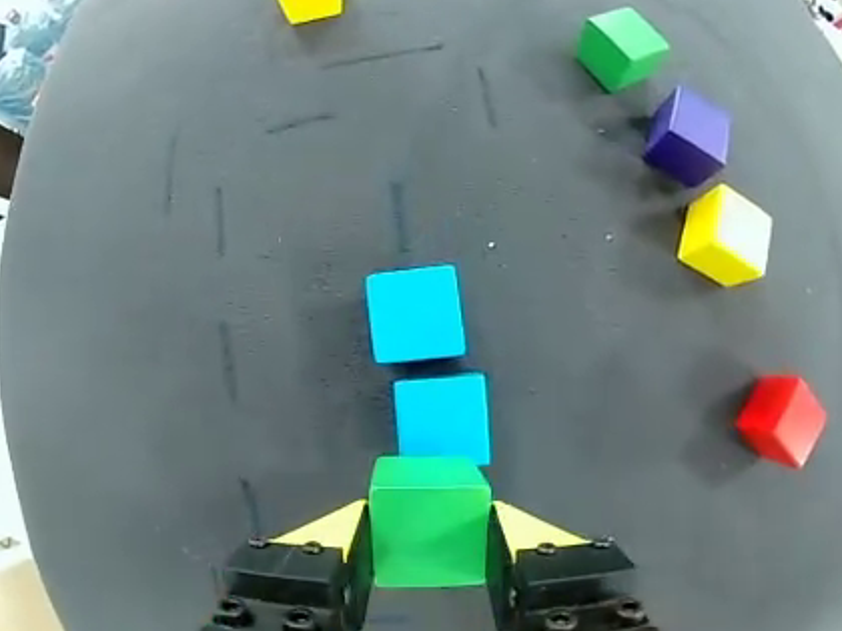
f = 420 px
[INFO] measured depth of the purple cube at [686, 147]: 14 centimetres
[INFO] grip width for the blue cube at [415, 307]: 3 centimetres
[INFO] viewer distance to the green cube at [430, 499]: 10 centimetres
